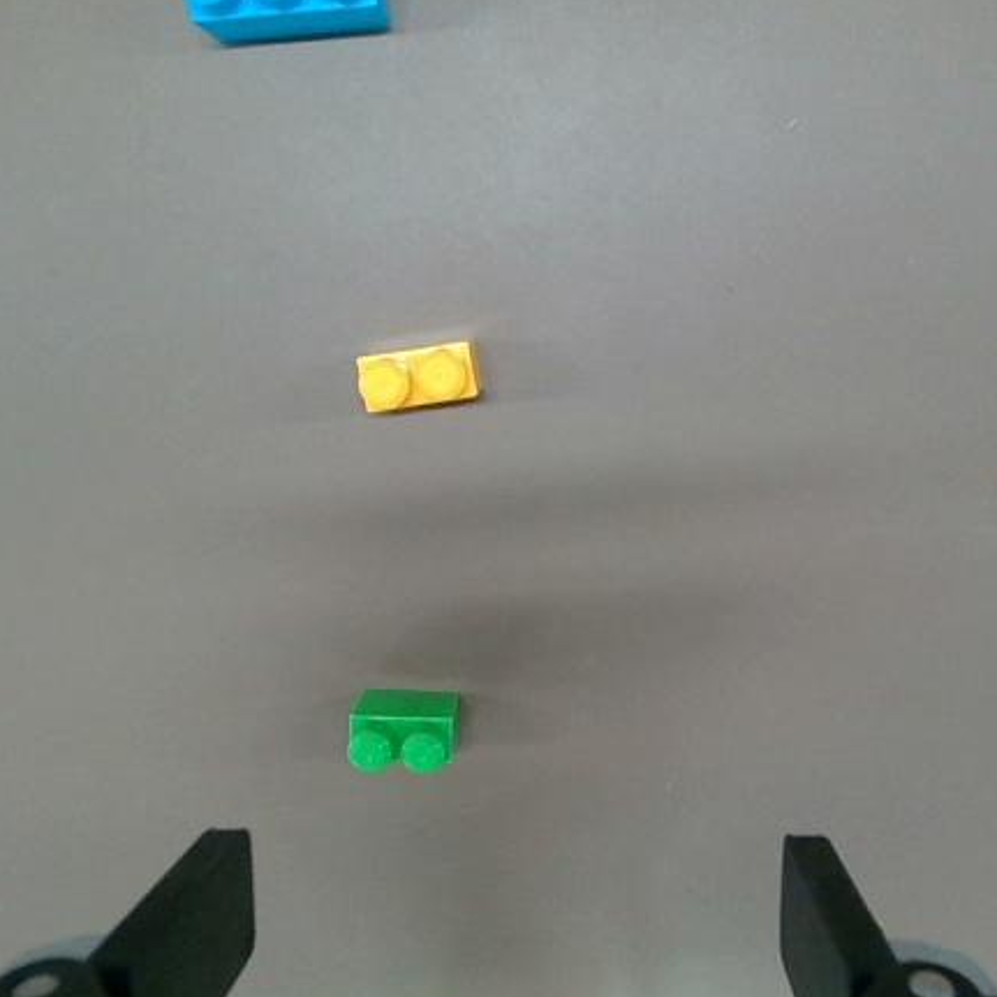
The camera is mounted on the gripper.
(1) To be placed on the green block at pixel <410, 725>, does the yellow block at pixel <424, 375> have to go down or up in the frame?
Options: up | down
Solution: down
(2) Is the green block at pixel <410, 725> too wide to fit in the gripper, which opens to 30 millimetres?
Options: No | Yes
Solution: Yes
